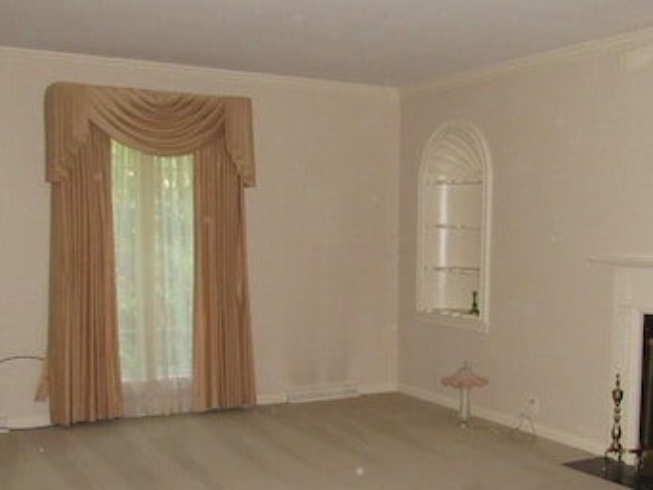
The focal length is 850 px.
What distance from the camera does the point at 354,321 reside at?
284 inches

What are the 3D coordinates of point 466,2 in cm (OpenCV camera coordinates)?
(72, -123, 446)

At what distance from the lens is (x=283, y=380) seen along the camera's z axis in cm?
693

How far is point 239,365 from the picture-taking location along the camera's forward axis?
6.54 meters

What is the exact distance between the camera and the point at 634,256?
201 inches

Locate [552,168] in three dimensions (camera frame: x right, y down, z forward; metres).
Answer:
(1.53, -0.51, 5.75)

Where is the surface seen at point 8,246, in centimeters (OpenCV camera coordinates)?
(-219, 2, 601)

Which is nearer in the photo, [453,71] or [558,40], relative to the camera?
[558,40]

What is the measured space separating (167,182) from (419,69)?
6.65ft

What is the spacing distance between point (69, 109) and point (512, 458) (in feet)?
12.3

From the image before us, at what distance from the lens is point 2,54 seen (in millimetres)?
5934

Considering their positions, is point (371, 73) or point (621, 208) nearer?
point (621, 208)

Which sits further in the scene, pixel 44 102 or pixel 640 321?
pixel 44 102

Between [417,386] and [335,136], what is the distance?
221 centimetres

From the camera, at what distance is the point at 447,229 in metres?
7.12

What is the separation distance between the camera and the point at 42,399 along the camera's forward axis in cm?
605

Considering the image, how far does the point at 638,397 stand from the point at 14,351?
421 cm

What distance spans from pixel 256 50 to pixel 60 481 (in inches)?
118

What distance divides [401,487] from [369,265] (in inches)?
116

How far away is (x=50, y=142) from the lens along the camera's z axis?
19.6 feet

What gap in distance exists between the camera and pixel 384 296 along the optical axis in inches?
291
